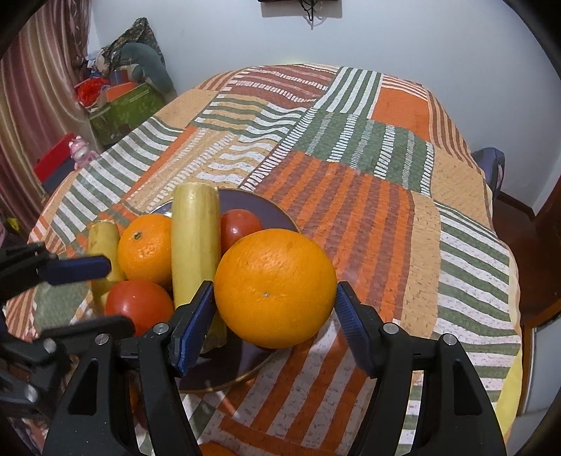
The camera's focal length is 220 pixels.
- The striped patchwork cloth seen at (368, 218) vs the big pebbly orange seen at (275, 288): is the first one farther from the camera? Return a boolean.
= true
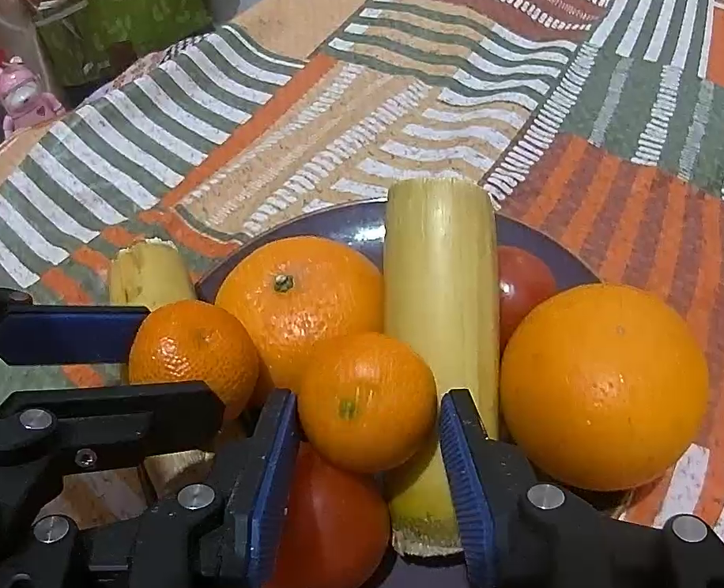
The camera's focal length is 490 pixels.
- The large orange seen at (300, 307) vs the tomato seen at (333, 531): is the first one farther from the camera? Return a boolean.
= true
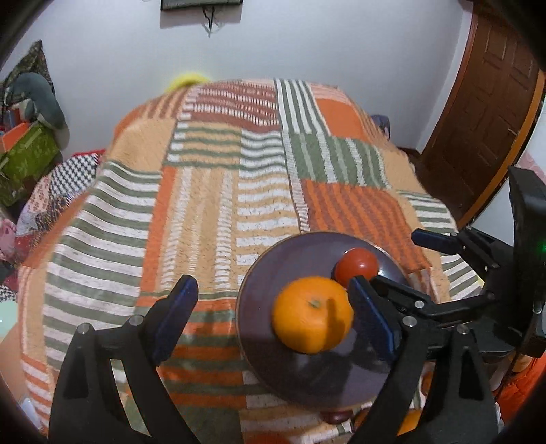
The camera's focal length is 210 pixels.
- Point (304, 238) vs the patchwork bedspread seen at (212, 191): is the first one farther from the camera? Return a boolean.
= false
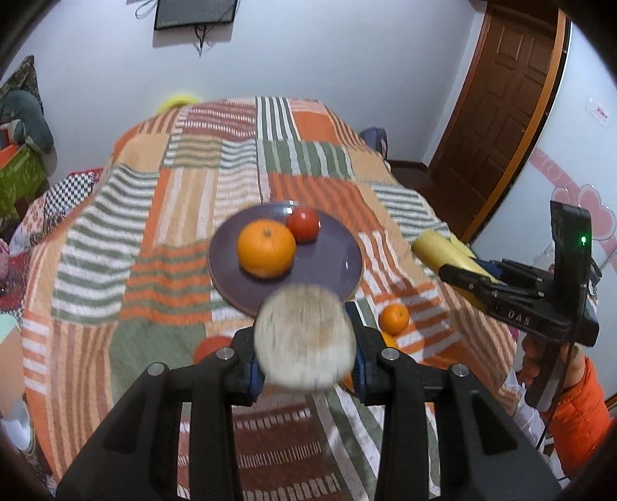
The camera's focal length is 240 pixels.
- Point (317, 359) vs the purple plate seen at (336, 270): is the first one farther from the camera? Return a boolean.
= false
